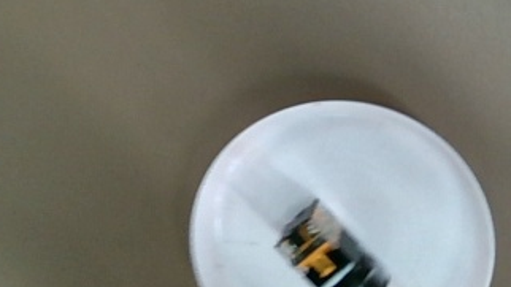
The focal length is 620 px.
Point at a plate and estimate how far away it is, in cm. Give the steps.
Position in the image: (399, 187)
Edge pixels: (191, 242), (494, 242)
Apparent span = 494 − 191 = 303 px
Real span ≈ 18.6 cm
Depth = focal length × real span / apparent span = 620 × 18.6 / 303 = 38.1 cm
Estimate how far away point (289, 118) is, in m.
0.365
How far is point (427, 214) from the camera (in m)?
0.372
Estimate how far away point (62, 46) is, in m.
0.381
